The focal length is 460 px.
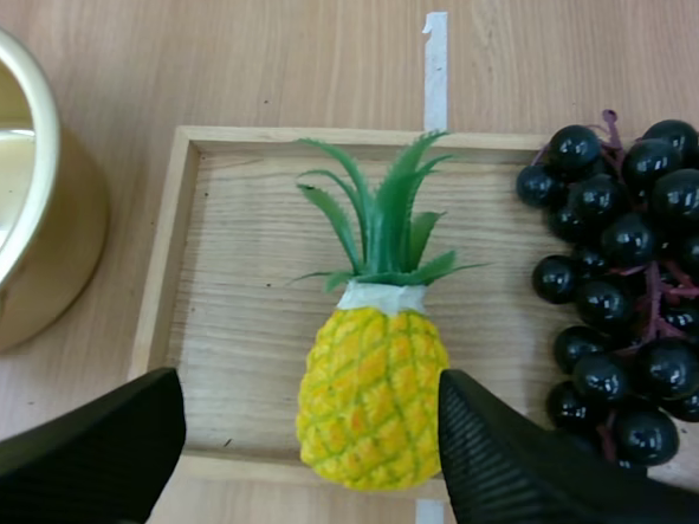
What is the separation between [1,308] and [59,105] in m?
0.15

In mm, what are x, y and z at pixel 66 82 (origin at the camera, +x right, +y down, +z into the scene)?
(-167, -107, 274)

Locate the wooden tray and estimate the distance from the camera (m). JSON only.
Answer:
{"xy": [235, 284], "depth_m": 0.221}

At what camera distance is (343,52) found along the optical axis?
260 millimetres

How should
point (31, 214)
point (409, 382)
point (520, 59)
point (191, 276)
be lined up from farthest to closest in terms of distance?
point (520, 59) → point (191, 276) → point (31, 214) → point (409, 382)

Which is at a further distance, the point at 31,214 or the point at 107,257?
the point at 107,257

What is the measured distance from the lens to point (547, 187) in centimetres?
19.6

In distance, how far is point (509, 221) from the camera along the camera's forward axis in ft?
0.70

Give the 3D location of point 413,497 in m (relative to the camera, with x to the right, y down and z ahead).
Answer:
(0.025, 0.092, 0.177)

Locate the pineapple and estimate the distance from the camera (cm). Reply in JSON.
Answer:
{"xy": [371, 389], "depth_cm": 14.6}

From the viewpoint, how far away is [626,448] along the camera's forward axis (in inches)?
6.13

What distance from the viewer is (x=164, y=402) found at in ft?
0.35

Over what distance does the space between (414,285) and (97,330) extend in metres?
0.17

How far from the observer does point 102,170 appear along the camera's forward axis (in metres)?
0.26

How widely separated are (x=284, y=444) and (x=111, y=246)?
0.450ft

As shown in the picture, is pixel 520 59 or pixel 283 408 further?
pixel 520 59

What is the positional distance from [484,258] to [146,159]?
0.19 metres

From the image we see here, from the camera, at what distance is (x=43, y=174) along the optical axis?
0.17 meters

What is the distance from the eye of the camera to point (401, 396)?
146 mm
